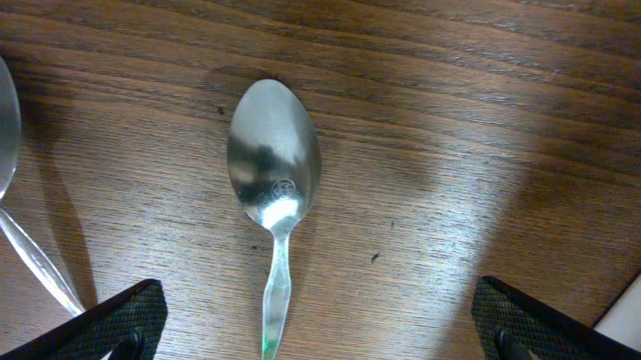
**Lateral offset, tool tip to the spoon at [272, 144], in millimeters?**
Left by 13mm.

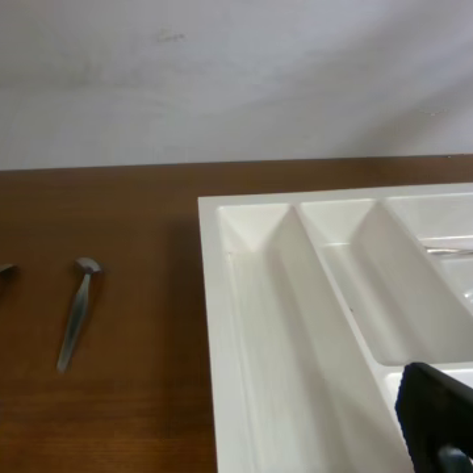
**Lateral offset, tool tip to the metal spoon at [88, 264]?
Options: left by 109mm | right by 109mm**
left by 109mm

